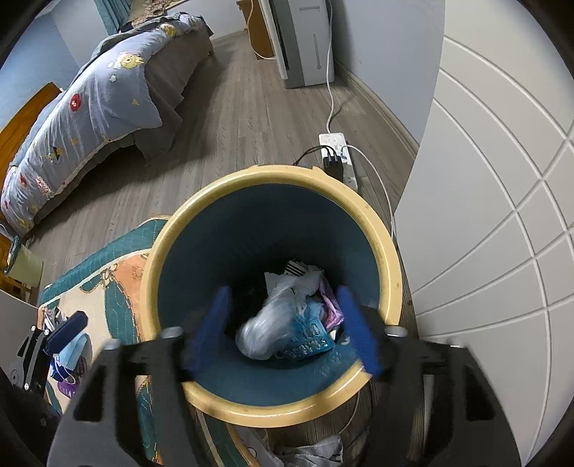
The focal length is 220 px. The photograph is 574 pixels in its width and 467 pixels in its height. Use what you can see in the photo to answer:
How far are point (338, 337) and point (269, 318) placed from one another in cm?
13.5

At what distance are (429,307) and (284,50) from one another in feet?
3.212

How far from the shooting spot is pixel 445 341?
0.786 ft

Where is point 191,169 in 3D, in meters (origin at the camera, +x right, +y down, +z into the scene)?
(-0.319, -0.227, 0.688)

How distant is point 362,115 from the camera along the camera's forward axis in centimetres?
66.2

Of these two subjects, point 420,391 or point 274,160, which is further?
point 274,160

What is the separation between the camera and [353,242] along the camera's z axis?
0.228m

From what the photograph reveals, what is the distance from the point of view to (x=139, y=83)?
1.521 ft

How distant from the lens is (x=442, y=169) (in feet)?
0.715

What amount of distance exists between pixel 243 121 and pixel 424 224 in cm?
73.8

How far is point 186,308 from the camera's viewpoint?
24.7cm

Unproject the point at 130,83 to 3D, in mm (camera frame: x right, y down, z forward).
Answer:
(-495, -488, 451)

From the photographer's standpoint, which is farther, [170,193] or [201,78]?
[201,78]

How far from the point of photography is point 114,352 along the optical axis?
0.059m

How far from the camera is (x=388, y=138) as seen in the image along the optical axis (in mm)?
589

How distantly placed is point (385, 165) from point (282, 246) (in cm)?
40.2
